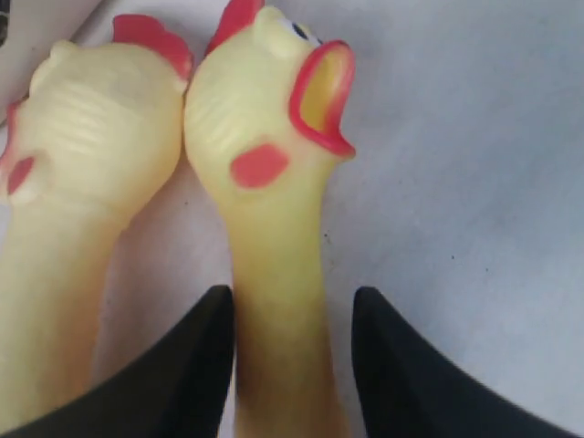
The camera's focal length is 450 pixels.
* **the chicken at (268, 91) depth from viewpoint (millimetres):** 121
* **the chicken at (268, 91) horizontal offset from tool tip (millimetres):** 8 to the left
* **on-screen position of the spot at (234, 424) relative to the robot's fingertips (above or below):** below
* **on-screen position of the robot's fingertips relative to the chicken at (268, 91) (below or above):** below
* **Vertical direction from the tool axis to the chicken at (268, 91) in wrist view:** up
